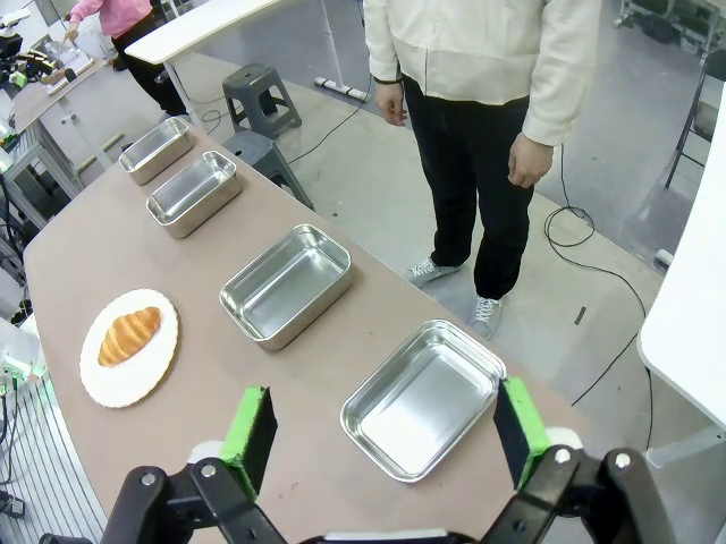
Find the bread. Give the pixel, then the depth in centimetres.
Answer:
column 131, row 336, 59.2 cm
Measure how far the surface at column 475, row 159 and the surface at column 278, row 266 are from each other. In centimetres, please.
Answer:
57.1
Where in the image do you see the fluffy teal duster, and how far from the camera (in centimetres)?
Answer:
not in this picture
